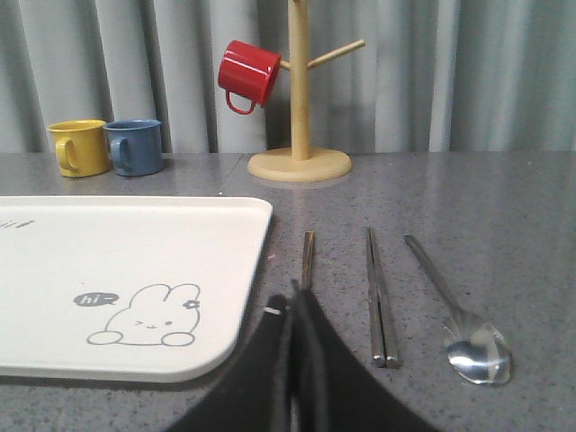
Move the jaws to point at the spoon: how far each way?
10.9 cm right and 10.0 cm down.
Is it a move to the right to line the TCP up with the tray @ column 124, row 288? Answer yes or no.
No.
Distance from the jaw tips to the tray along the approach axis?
Around 19.1 cm.
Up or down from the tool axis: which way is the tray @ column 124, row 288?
Down.
